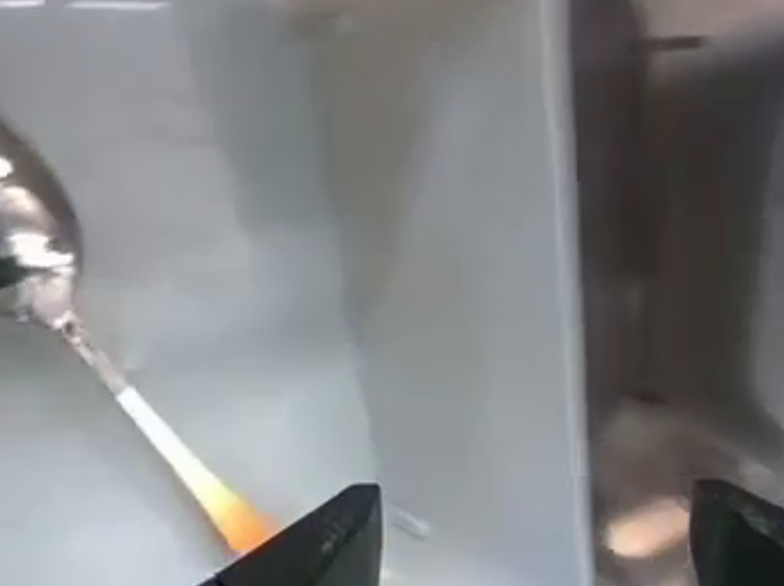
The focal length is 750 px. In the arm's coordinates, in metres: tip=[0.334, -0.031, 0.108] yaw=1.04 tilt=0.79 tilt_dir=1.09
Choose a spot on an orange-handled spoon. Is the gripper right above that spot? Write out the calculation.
Orange-handled spoon: pixel (77, 341)
Going straight down, the gripper lands at: (197, 361)
Error right in the image ≈ -0.028 m
Error up in the image ≈ 0.012 m
Image right, in the arm's axes = (cos(yaw), sin(yaw)) = (cos(1.04), sin(1.04)) = (0.506, 0.862)
Image up, in the arm's axes = (-sin(yaw), cos(yaw)) = (-0.862, 0.506)
Move = error right × image right + error up × image up = -0.028 × (0.506, 0.862) + 0.012 × (-0.862, 0.506) = (-0.025, -0.018) m
New position = tip + move = (0.334, -0.031) + (-0.025, -0.018) = (0.309, -0.049) m
Length of the move = √((-0.025)² + (-0.018)²) = 0.031 m
Lined up (within 0.02 m)? 0.031 ≥ 0.02, so no
